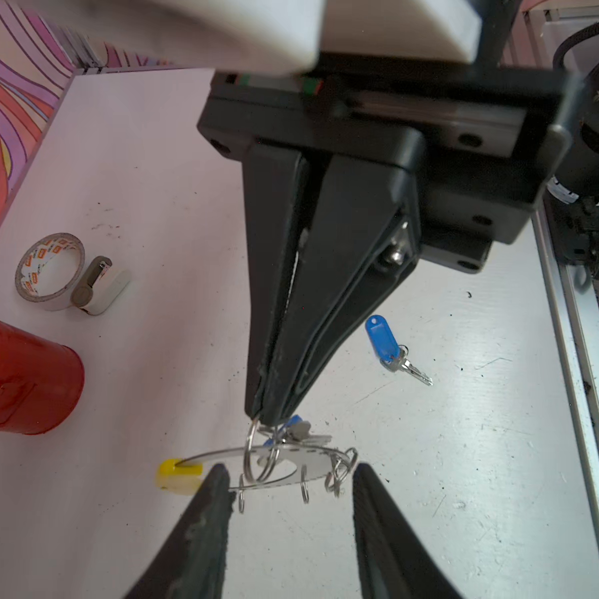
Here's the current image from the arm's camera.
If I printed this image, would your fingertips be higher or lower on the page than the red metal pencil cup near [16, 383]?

Lower

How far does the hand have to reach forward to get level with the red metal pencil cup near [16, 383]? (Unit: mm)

169 millimeters

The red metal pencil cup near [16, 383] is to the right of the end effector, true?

No

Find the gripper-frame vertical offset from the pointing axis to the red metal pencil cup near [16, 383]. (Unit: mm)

107 millimeters down

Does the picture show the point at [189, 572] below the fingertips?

Yes

